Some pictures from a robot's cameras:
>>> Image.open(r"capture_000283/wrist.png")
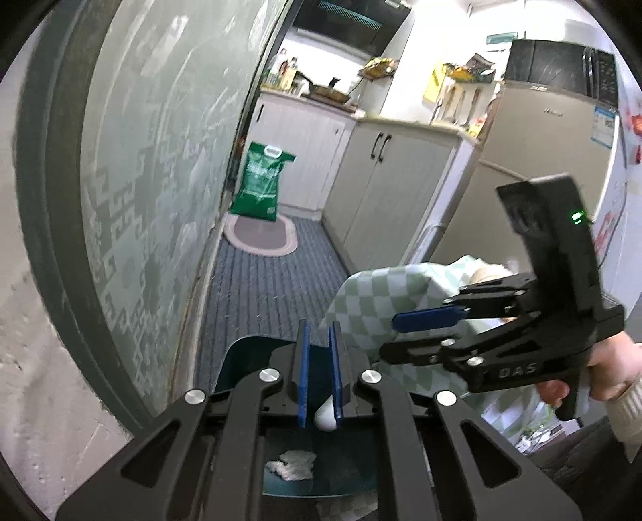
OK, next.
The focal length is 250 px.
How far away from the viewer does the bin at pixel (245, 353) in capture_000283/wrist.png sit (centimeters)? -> Around 32.4 cm.
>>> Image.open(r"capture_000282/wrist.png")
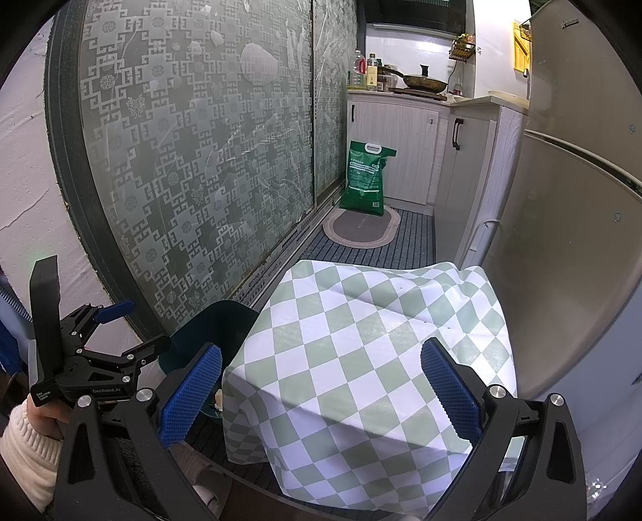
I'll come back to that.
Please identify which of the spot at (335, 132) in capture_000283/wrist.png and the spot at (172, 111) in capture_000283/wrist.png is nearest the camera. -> It looks like the spot at (172, 111) in capture_000283/wrist.png is nearer.
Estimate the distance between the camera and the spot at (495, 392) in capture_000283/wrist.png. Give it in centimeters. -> Depth: 16.0 cm.
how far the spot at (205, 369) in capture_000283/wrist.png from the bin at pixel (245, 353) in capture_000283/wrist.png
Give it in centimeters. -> Approximately 30.0 cm.
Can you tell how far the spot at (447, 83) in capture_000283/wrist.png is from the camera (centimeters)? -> That's 115.8 cm.
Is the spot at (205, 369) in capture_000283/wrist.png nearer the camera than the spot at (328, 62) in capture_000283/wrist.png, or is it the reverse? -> The closer one is the spot at (205, 369) in capture_000283/wrist.png.
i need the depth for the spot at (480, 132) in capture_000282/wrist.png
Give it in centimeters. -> It's 46.8 cm away.
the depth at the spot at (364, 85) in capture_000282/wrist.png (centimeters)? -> The depth is 113.1 cm.
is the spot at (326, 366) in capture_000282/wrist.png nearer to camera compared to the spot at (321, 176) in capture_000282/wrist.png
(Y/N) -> Y.
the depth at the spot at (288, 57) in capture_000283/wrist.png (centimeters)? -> Approximately 104.8 cm.
